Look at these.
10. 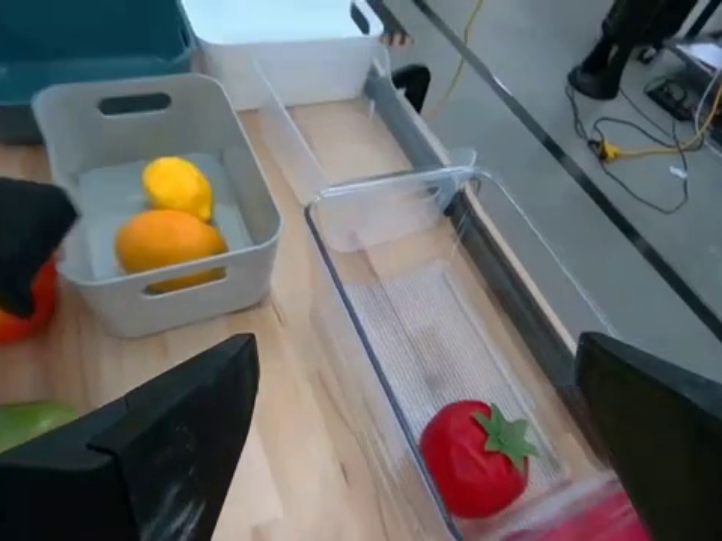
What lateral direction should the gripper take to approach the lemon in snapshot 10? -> left
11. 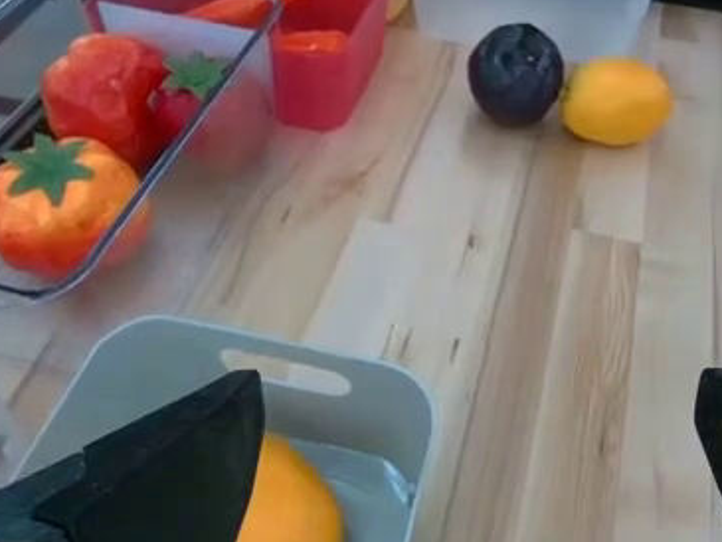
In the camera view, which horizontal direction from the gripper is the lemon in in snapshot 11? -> right
